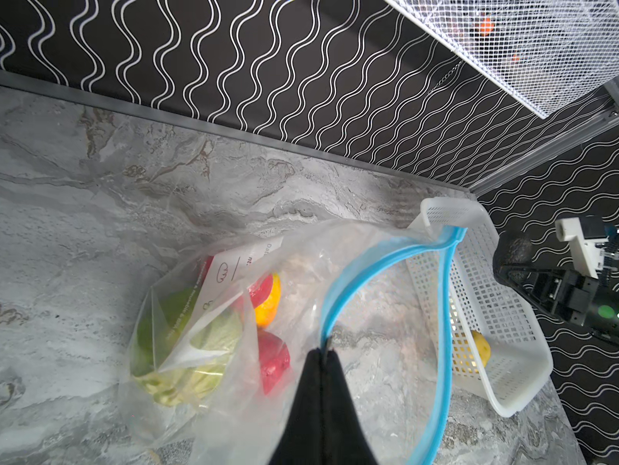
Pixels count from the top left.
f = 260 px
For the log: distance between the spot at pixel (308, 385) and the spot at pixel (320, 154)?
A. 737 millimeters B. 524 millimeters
B.
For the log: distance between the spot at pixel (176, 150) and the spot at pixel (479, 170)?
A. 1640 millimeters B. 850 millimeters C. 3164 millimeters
B.
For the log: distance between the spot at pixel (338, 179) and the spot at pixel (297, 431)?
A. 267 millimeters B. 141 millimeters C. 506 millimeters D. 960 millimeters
C.
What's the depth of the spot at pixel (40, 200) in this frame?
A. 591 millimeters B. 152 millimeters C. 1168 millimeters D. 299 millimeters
D.
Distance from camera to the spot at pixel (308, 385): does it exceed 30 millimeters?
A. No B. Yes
B.
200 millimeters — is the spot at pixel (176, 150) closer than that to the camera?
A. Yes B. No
B.
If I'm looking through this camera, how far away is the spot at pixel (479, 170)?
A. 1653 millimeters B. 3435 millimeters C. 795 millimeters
C.
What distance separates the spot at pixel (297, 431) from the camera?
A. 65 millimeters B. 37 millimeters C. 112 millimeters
A.
